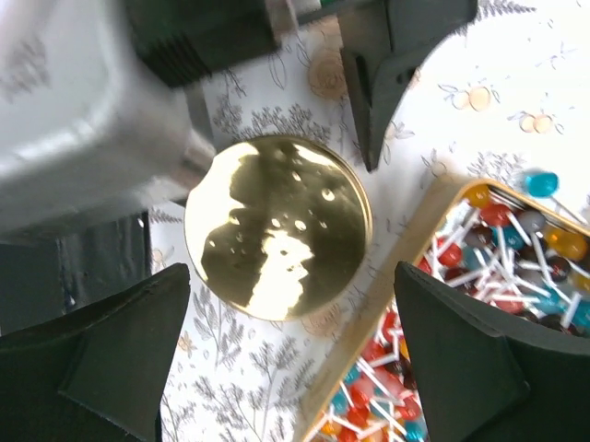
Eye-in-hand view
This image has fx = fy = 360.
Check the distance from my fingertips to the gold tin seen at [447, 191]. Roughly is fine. 9 centimetres
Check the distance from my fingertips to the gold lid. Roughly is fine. 2 centimetres
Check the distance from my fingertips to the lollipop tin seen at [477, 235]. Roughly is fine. 11 centimetres
